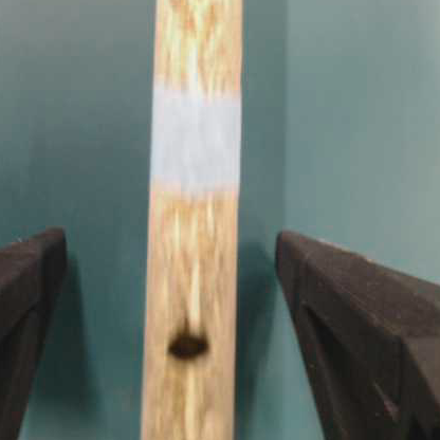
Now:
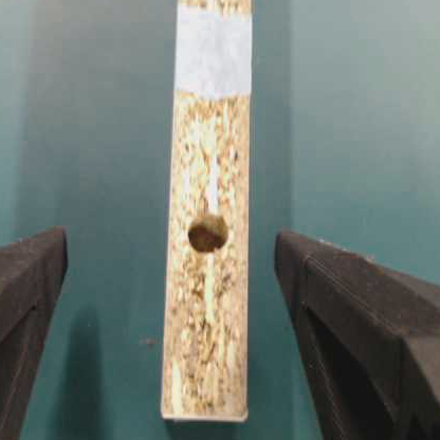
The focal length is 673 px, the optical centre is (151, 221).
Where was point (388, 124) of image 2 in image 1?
[383, 160]
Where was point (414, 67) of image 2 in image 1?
[414, 95]
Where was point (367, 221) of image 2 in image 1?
hidden
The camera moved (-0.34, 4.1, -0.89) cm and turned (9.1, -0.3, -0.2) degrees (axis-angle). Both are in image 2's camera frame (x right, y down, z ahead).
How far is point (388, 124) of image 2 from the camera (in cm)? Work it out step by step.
Same point in image 1: (383, 160)
Lens distortion: small
With the camera's turn undone = (383, 160) rotated by (-9.1, 0.3, 0.2) degrees = (387, 268)
Parallax in y = 268 - 124 = 144 px
Pixels from centre = 268 - 221 = 47 px
Depth = (focal length * move down - pixels from centre * move ahead) / parallax = (673 * 4.1 - 47 * (-0.89)) / 144 = (2759.3 - (-41.83)) / 144 = 2801.13 / 144 = 19.5 cm
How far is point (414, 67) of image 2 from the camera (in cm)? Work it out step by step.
Same point in image 1: (414, 95)
Lens distortion: small
With the camera's turn undone = (414, 95) rotated by (-9.1, 0.3, 0.2) degrees = (414, 204)
Parallax in y = 204 - 67 = 137 px
Pixels from centre = 204 - 221 = -17 px
Depth = (focal length * move down - pixels from centre * move ahead) / parallax = (673 * 4.1 - (-17) * (-0.89)) / 137 = (2759.3 - 15.13) / 137 = 2744.17 / 137 = 20.0 cm
